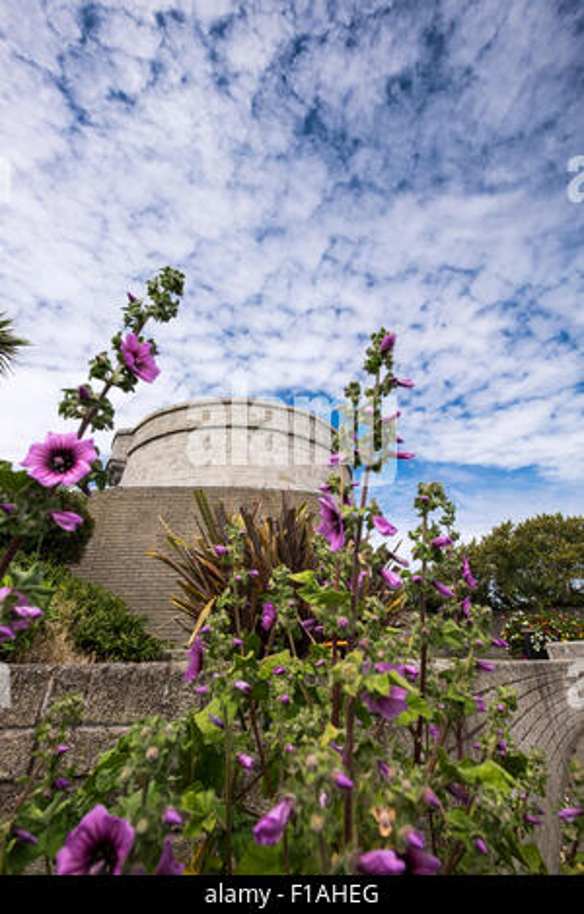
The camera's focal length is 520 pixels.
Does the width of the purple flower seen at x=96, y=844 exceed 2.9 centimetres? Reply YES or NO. YES
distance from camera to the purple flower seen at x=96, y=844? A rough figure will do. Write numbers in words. Forty centimetres
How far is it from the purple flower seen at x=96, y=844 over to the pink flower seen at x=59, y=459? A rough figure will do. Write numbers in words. Thirty-two centimetres
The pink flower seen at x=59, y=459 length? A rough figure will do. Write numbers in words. Seven centimetres
